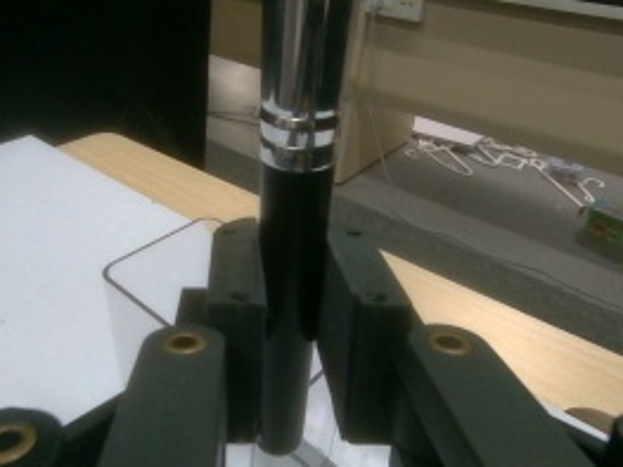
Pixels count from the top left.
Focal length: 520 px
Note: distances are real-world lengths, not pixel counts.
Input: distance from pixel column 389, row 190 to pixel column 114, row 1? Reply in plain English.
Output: Pixel column 389, row 190 and pixel column 114, row 1 sit about 1.17 m from each other.
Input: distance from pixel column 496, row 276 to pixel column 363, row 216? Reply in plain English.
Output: Pixel column 496, row 276 and pixel column 363, row 216 sit about 0.44 m from each other.
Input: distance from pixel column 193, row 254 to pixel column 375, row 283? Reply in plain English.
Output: Pixel column 193, row 254 and pixel column 375, row 283 sit about 0.16 m from each other.
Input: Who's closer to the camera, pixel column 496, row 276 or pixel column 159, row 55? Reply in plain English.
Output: When pixel column 496, row 276 and pixel column 159, row 55 are compared by distance to the camera, the closer is pixel column 159, row 55.
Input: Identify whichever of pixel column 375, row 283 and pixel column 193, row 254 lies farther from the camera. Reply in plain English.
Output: Given pixel column 375, row 283 and pixel column 193, row 254, the farther one from the lens is pixel column 193, row 254.
